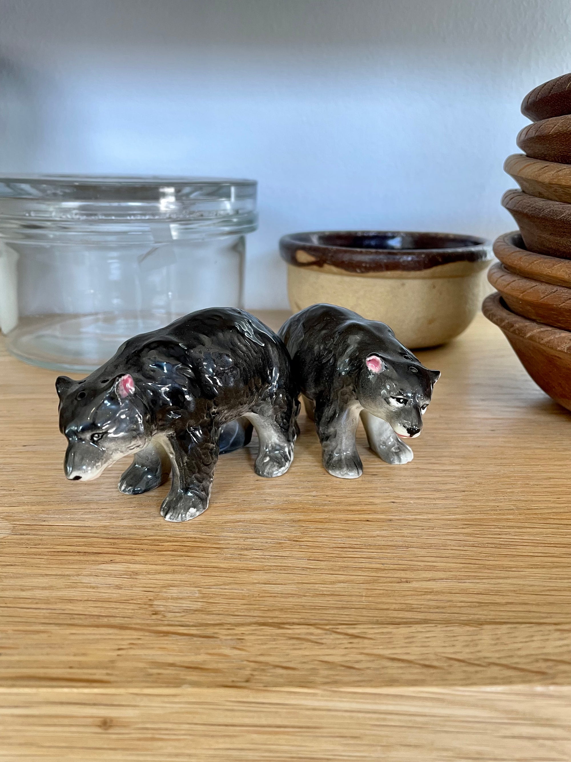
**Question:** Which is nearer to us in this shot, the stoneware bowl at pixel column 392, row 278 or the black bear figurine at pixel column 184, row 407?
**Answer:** the black bear figurine

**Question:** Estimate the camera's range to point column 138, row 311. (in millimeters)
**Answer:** approximately 533mm

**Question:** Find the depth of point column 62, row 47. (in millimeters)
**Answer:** approximately 543mm

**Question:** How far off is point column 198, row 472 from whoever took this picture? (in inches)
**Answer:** approximately 13.6in

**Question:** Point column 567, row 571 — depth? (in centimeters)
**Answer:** approximately 31.7cm

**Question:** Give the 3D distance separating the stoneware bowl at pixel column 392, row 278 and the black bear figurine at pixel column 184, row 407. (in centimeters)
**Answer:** approximately 19.7cm

